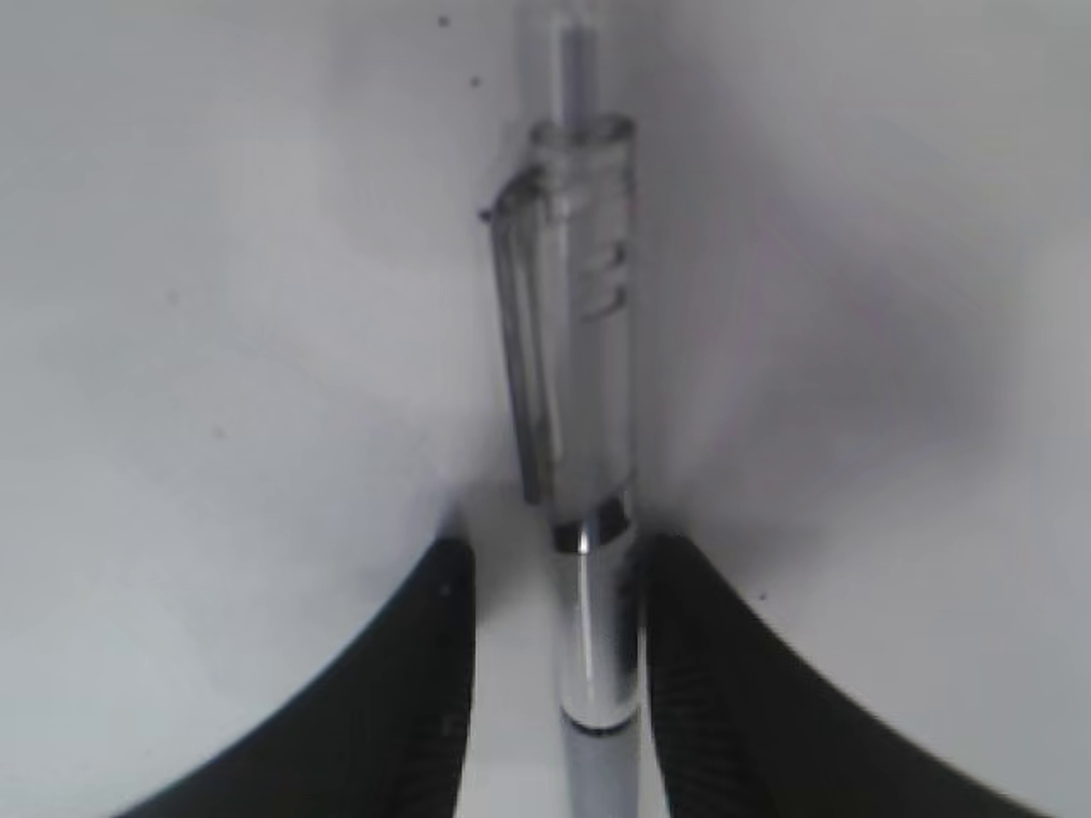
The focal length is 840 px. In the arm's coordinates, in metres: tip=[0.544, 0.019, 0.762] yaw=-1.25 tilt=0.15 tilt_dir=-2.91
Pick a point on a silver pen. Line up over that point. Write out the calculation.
Silver pen: pixel (563, 217)
Where the gripper would land: (561, 602)
Offset right in the image ≈ 0.000 m
Offset up in the image ≈ 0.060 m
Image right, in the arm's axes = (cos(yaw), sin(yaw)) = (cos(-1.25), sin(-1.25)) = (0.315, -0.949)
Image up, in the arm's axes = (-sin(yaw), cos(yaw)) = (0.949, 0.315)
Move = offset right × image right + offset up × image up = 0.000 × (0.315, -0.949) + 0.060 × (0.949, 0.315) = (0.057, 0.019) m
Goal = tip + move = (0.544, 0.019) + (0.057, 0.019) = (0.601, 0.038) m
Distance to move = √(0.057² + 0.019²) = 0.060 m
Lined up before moving (within 0.02 m)? 0.060 ≥ 0.02, so no
